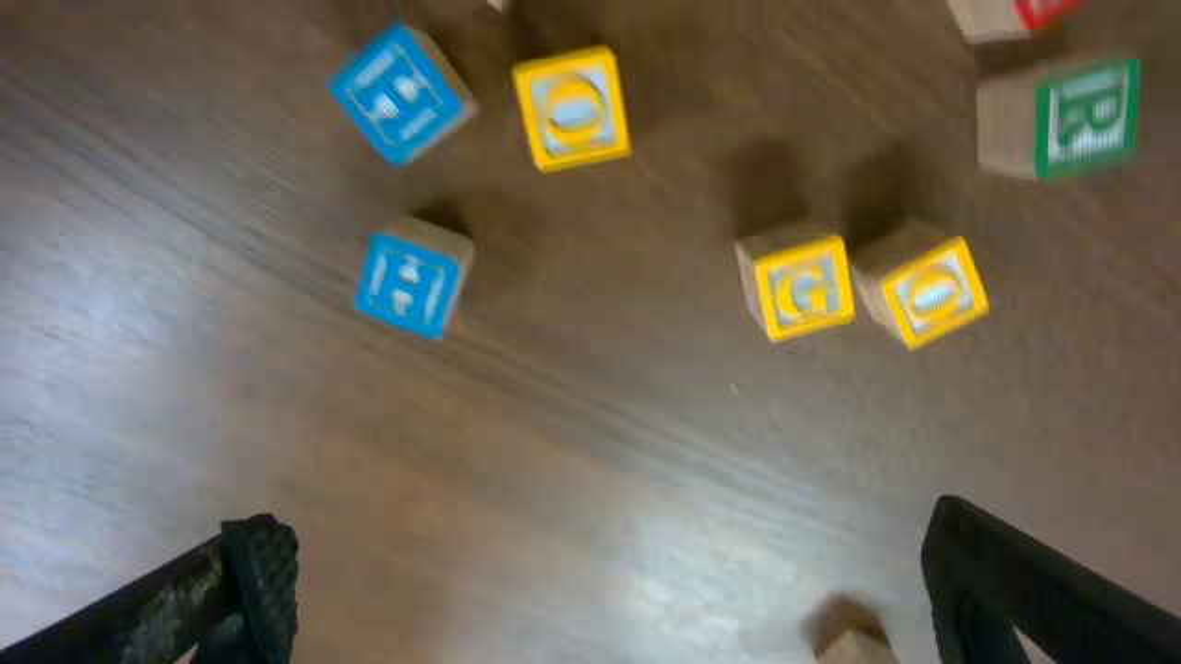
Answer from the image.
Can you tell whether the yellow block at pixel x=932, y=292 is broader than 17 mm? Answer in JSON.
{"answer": true}
